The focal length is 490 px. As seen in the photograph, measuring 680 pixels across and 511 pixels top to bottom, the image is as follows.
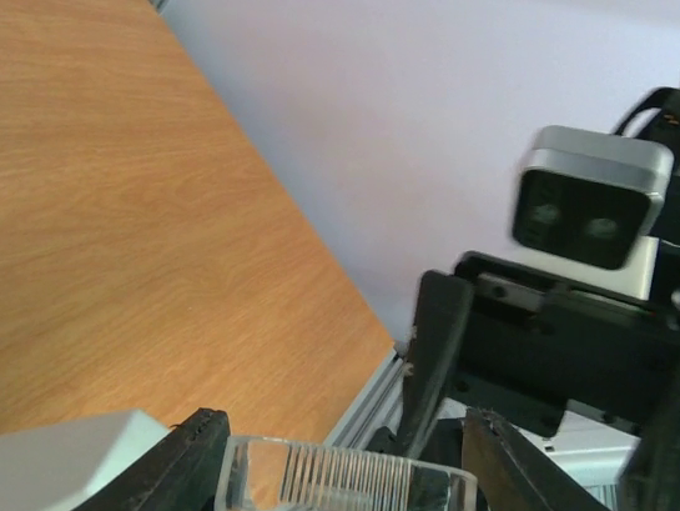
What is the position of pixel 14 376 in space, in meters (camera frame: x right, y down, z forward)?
(-0.239, 0.089, 0.355)

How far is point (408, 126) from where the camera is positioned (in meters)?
0.701

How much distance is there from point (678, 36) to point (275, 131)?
1.784ft

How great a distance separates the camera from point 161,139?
24.26 inches

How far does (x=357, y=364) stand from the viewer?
66.3 cm

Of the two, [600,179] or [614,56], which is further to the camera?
[614,56]

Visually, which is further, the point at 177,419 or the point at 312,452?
the point at 177,419

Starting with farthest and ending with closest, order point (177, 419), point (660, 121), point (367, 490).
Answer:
point (177, 419)
point (660, 121)
point (367, 490)

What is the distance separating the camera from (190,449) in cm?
7.4

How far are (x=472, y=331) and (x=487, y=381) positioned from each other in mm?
23

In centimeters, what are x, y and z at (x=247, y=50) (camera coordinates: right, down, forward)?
(-14.4, -32.0, 76.8)

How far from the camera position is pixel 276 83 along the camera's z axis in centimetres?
76.2

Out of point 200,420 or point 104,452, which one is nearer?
point 200,420

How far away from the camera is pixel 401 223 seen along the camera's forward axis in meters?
0.742

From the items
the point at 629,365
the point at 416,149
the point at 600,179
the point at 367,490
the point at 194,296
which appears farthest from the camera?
the point at 416,149

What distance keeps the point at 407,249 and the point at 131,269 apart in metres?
0.410

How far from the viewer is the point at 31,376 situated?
0.363 meters

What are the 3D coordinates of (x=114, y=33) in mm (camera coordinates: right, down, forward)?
(-306, -301, 663)

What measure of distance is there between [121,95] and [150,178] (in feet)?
0.415

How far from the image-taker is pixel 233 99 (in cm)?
79.8

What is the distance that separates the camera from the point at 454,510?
0.072m

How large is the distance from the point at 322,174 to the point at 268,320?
28.3cm

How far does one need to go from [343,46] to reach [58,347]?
0.545 metres
